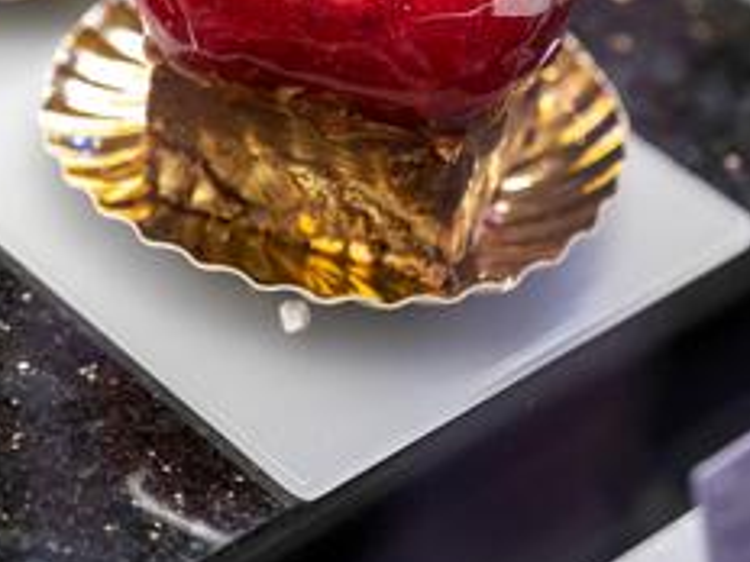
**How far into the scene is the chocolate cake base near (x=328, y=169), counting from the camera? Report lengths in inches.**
21.1

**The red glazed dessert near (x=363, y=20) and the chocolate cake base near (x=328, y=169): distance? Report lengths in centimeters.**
2.7

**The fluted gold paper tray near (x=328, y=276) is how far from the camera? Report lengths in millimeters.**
535

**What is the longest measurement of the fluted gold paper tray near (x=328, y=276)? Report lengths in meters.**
0.080

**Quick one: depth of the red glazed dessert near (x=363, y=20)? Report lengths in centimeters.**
51.9

